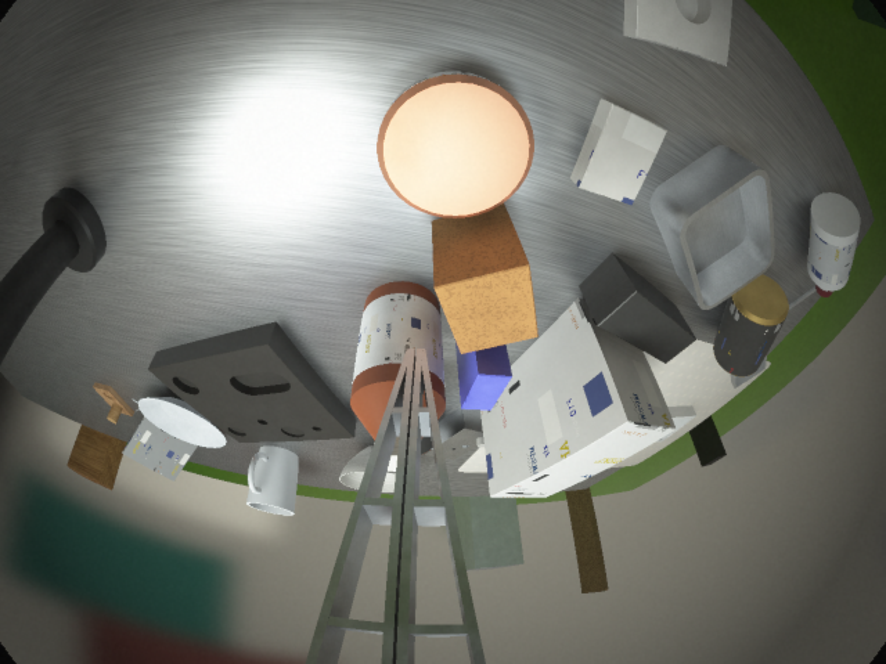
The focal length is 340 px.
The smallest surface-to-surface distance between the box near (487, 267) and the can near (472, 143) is 1.2 cm.
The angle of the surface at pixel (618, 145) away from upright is 90 degrees.
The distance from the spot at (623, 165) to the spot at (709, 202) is 6.7 cm.
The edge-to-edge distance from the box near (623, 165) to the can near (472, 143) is 4.1 cm.
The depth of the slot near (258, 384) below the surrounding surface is 1.1 cm.
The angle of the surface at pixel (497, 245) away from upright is 0 degrees.
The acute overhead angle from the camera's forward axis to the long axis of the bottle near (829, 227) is 42 degrees.
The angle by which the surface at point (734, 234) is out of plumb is 90 degrees.
